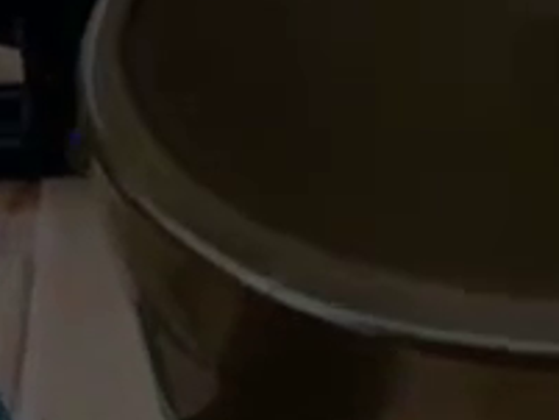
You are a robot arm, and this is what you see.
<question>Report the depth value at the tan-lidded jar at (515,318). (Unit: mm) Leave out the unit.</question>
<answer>46</answer>
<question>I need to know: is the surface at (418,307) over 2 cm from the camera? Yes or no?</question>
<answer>Yes</answer>
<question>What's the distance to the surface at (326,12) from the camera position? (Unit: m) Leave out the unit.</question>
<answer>0.072</answer>
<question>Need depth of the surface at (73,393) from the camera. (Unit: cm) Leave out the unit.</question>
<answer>36.0</answer>
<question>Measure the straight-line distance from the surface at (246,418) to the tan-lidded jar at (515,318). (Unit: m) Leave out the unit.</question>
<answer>0.020</answer>
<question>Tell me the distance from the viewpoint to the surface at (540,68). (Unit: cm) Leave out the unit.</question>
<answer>6.7</answer>
